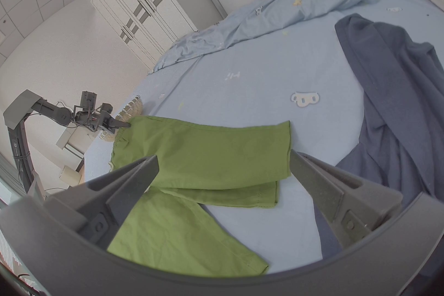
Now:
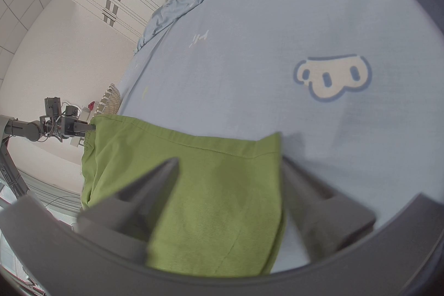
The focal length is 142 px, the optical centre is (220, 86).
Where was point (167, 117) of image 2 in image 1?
[214, 119]
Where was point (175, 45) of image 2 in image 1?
[210, 76]
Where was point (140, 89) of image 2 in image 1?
[173, 104]
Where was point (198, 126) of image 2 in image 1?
[241, 121]
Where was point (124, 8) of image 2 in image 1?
[144, 30]
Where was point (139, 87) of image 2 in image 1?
[170, 102]
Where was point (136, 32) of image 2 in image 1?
[148, 54]
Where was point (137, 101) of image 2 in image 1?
[173, 111]
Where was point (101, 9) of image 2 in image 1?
[121, 25]
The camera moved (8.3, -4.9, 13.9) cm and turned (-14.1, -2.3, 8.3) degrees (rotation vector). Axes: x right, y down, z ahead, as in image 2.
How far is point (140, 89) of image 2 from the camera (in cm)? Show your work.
Same point in image 1: (173, 104)
Lens distortion: too large to triangulate
Depth by eye: about 38.3 cm
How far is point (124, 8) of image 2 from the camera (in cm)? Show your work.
Same point in image 1: (144, 30)
Lens distortion: too large to triangulate
Depth by eye: about 135.7 cm
